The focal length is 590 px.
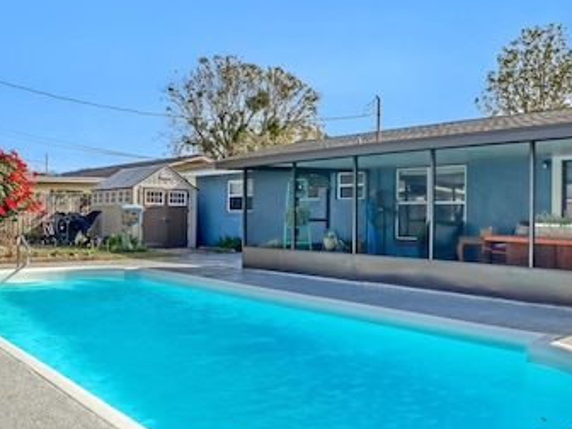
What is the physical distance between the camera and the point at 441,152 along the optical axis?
35.4 feet

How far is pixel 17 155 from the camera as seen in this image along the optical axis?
17135mm

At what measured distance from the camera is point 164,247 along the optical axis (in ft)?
65.2

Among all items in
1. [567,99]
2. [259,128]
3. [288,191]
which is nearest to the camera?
[288,191]

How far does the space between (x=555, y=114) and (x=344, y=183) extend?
200 inches

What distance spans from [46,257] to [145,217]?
15.3ft

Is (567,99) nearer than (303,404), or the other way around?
(303,404)

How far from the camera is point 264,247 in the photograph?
43.5 ft

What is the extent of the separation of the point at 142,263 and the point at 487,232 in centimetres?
853

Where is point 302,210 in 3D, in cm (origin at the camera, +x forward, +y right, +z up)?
(1330, 39, 11)

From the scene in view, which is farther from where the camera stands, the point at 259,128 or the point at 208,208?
the point at 259,128

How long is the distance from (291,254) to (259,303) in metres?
2.90

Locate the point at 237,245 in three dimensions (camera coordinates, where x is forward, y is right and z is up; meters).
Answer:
(18.27, -1.46, -0.96)

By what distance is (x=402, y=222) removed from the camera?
39.5ft

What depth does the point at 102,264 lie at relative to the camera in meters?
14.3

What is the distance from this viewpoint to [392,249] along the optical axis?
11887 millimetres

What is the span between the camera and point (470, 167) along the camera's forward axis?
11.4 metres

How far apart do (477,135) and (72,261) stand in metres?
10.4

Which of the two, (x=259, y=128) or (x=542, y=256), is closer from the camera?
(x=542, y=256)

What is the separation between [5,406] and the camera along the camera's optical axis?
3941 mm

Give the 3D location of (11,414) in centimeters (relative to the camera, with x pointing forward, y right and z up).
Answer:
(377, -168, -123)

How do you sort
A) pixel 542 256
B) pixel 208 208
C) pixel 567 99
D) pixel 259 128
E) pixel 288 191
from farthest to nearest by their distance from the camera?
pixel 259 128
pixel 567 99
pixel 208 208
pixel 288 191
pixel 542 256

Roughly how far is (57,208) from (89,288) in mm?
9441
